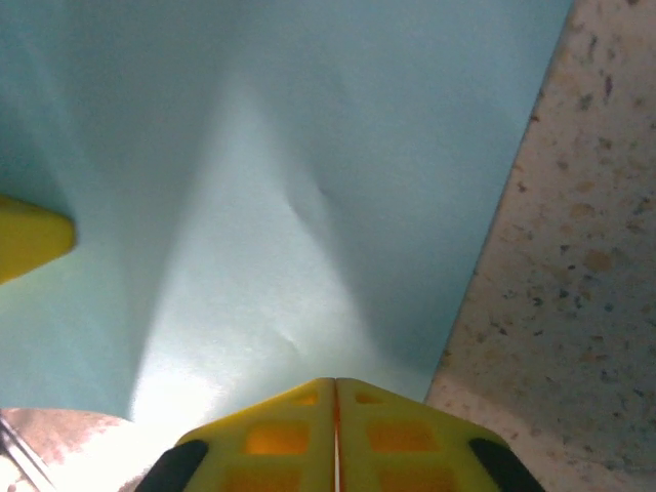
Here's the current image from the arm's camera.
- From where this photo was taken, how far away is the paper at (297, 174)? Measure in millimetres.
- Around 109mm.
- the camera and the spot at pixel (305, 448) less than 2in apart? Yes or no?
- No
